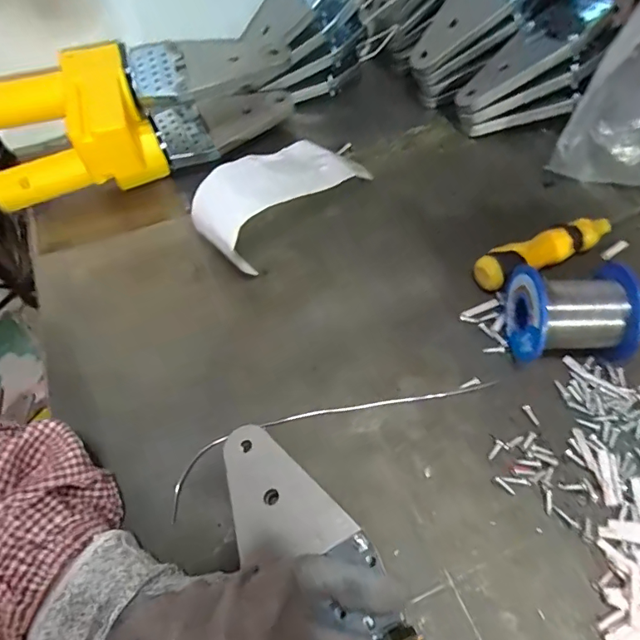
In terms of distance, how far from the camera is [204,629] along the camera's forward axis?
0.636 ft

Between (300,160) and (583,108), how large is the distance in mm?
239

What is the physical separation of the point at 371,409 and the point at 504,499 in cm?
9.4

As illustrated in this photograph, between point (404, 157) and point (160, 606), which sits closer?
point (160, 606)

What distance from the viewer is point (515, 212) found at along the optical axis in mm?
412

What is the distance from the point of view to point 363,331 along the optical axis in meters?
0.338

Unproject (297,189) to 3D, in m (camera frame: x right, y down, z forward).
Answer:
(-0.017, -0.104, 0.366)

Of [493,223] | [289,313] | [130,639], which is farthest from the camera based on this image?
[493,223]

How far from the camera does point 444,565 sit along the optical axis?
25.6cm

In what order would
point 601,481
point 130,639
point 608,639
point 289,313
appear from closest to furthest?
point 130,639
point 608,639
point 601,481
point 289,313

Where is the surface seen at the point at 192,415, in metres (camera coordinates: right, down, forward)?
(-0.087, 0.065, 0.313)

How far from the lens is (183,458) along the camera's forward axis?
0.300 m

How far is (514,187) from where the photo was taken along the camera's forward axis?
42.6 centimetres

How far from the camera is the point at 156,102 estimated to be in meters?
0.396

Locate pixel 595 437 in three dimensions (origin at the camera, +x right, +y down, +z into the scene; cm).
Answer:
(17.1, 7.3, 28.6)

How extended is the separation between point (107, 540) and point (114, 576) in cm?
2.0

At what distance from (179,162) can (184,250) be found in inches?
3.89

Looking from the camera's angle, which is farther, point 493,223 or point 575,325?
point 493,223

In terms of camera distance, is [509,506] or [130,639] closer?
[130,639]

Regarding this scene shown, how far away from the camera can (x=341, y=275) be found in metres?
0.367

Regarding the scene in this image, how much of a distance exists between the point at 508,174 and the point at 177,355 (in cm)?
33.8

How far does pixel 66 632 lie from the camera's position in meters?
0.210

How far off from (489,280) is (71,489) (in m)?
0.302
